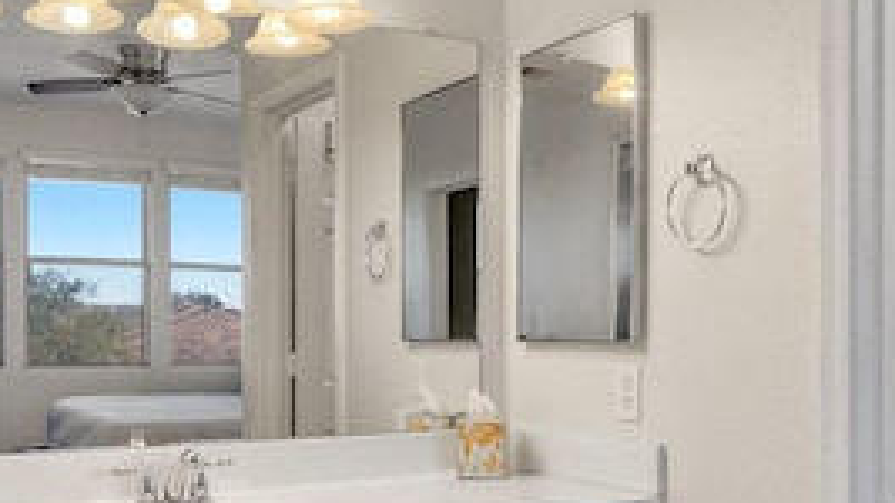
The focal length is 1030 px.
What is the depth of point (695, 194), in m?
1.93
